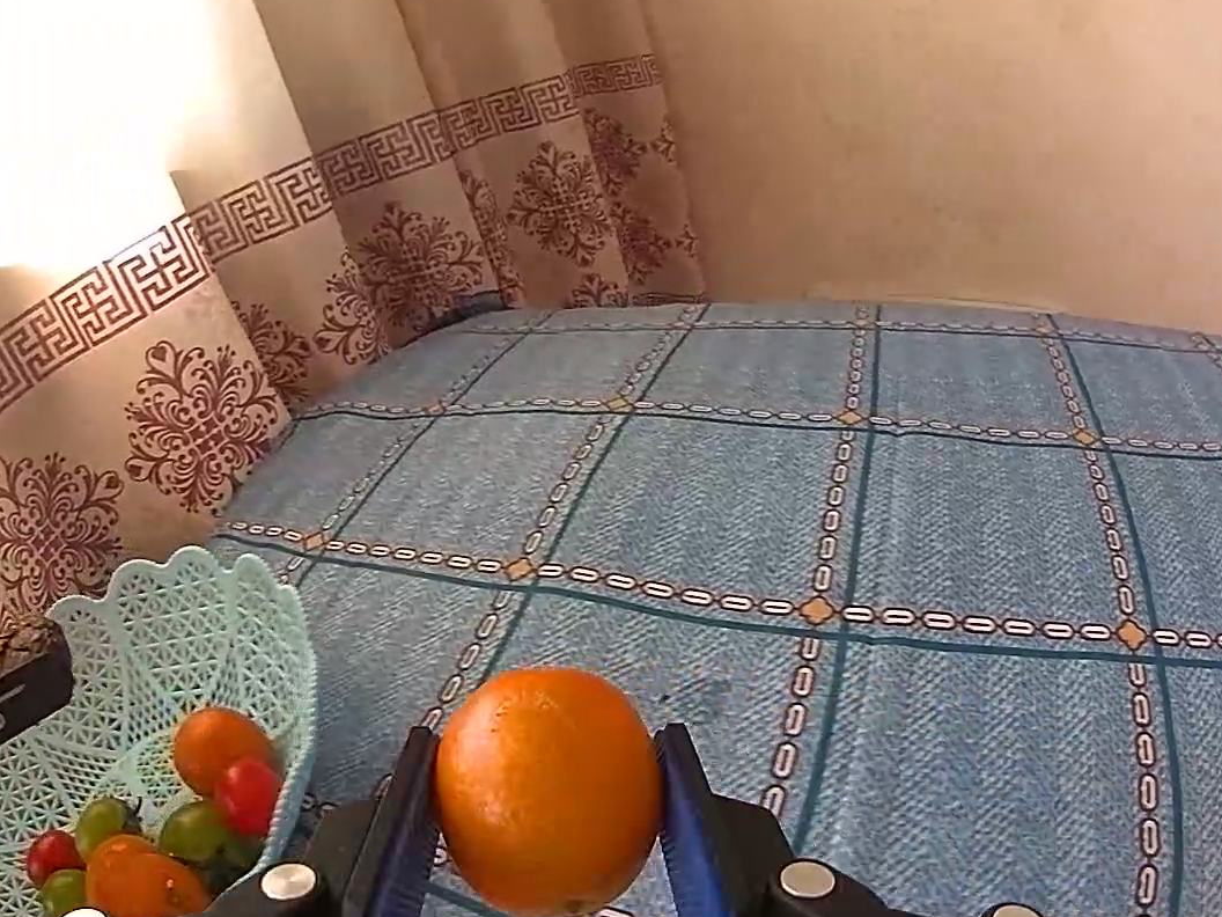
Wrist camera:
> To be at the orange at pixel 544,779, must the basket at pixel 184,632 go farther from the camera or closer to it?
Closer
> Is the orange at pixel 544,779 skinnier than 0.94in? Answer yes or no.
No
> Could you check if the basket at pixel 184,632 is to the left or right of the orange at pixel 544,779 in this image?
Left
